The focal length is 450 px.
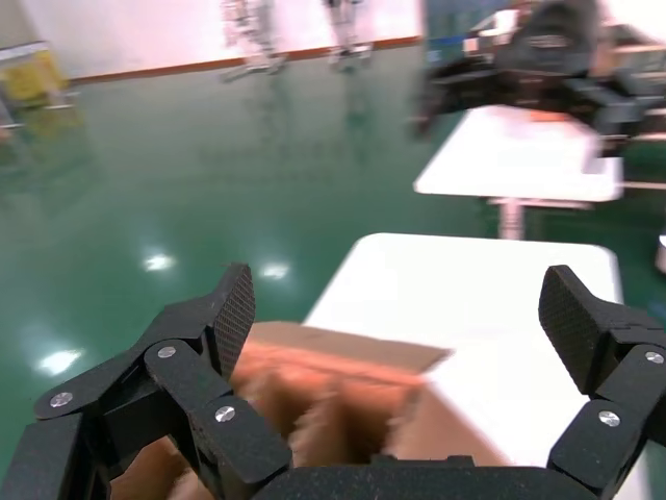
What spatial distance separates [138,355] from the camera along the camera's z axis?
0.112 metres

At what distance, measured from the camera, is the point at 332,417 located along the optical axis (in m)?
0.450

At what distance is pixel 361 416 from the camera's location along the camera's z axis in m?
0.464

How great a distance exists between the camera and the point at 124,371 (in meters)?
0.107

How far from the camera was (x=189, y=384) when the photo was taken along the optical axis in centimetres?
9.9

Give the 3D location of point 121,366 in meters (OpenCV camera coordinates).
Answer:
(-0.049, 0.027, 0.109)

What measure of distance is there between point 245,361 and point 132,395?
1.383ft

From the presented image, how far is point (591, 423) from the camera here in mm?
79

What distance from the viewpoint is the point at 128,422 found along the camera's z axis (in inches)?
4.05

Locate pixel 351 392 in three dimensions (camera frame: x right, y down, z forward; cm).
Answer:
(1.9, 14.3, 45.4)

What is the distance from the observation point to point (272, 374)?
1.618ft

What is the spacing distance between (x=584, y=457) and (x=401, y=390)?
36.7 cm

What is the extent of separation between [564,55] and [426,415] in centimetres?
32.3

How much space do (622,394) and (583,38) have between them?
1.159 feet

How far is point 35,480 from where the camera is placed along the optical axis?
0.078m

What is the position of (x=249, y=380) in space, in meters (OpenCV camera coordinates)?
(-0.094, 0.149, 0.524)

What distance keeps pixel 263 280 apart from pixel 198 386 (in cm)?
206.9

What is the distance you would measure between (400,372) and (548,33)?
0.320 meters
